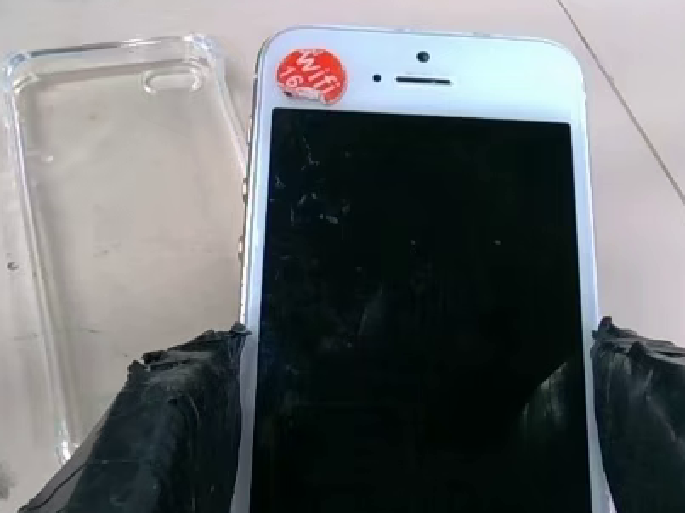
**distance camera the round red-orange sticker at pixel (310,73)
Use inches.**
5 inches

